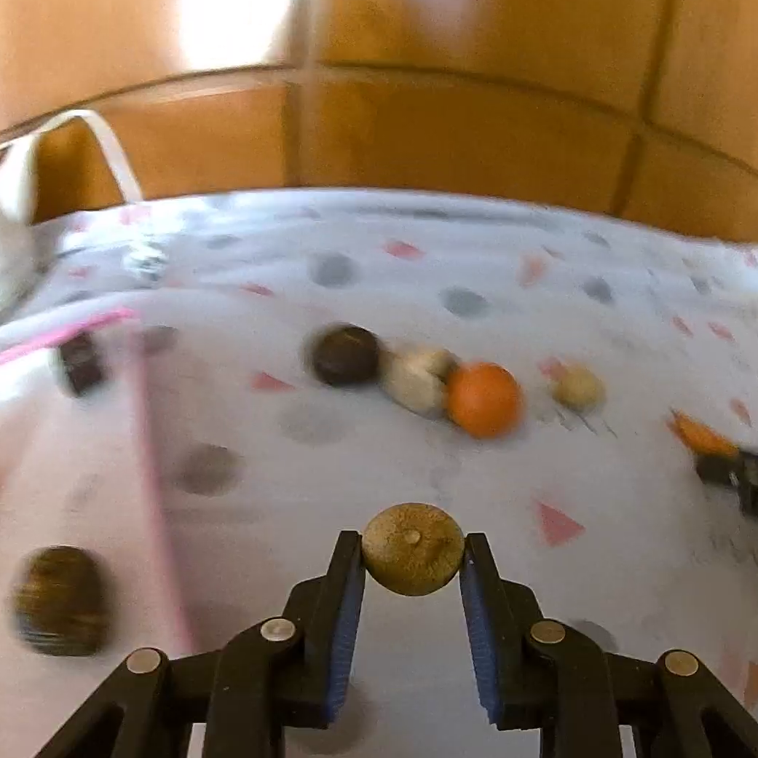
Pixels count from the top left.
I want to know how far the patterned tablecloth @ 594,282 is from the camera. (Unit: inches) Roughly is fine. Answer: 14 in
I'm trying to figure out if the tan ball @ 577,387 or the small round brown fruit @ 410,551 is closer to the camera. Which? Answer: the small round brown fruit
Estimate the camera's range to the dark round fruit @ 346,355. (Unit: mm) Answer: 235 mm
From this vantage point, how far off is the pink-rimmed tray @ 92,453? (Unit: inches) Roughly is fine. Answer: 7 in
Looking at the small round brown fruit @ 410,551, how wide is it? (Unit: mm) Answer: 26 mm
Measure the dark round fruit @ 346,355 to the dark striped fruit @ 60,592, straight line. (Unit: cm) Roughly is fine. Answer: 18 cm
